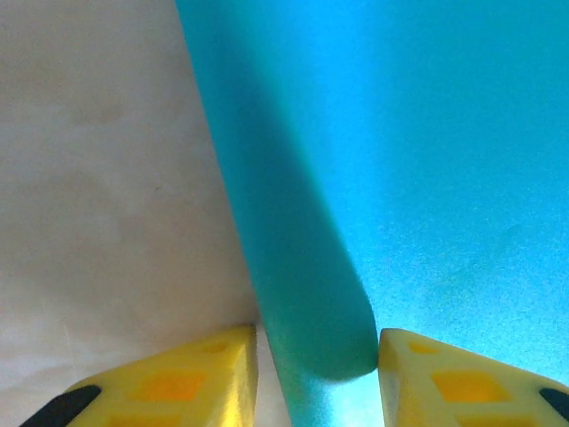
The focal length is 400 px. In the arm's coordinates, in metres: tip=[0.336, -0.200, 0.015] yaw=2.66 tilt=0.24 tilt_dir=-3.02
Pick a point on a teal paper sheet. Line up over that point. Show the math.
Teal paper sheet: at (428, 121)
Where the gripper would land: (320, 347)
Error right in the image ~ 0.021 m
Error up in the image ~ 0.052 m
Image right, in the arm's axes = (cos(yaw), sin(yaw)) = (cos(2.66), sin(2.66)) = (-0.886, 0.463)
Image up, in the arm's axes = (-sin(yaw), cos(yaw)) = (-0.463, -0.886)
Move = error right * image right + error up * image up = 0.021 * (-0.886, 0.463) + 0.052 * (-0.463, -0.886) = (-0.043, -0.036) m
Goal = tip + move = (0.336, -0.200) + (-0.043, -0.036) = (0.293, -0.236) m
Length of the move = sqrt((-0.043)**2 + (-0.036)**2) = 0.056 m
Already lined up (within 0.02 m)? 0.056 >= 0.02, so no
